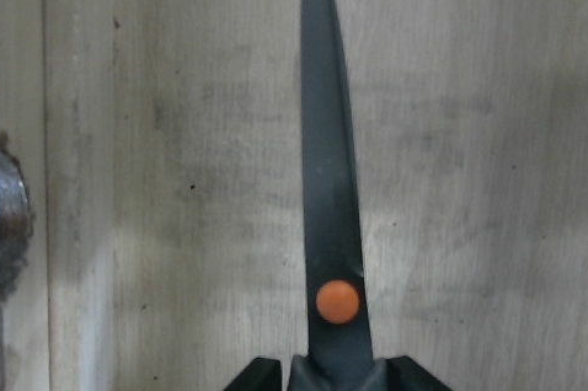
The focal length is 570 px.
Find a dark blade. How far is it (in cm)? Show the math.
Position in the image: (340, 348)
Edge pixels: (302, 168), (354, 164)
Size in the image = √((354 − 302)² + (168 − 164)²) = 52 px
True size ≈ 1.2 cm
Depth = focal length × true size ÷ size in the image = 570 × 1.2 ÷ 52 = 13.2 cm
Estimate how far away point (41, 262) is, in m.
0.162
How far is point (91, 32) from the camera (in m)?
0.179
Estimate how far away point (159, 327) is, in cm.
20.9
